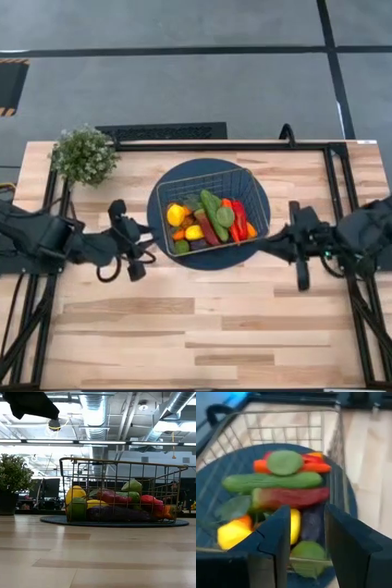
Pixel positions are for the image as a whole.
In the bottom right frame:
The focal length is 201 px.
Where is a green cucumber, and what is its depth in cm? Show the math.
Pixel: (271, 481)
Edges: (222, 484), (322, 478)
Span in pixels = √((322 − 222)² + (484 − 478)²) = 100 px
Physical span ≈ 16.9 cm
Depth = focal length × physical span ÷ span in pixels = 201 × 16.9 ÷ 100 = 34.0 cm
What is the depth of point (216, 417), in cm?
64.9
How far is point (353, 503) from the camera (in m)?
0.370
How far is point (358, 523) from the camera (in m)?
0.080
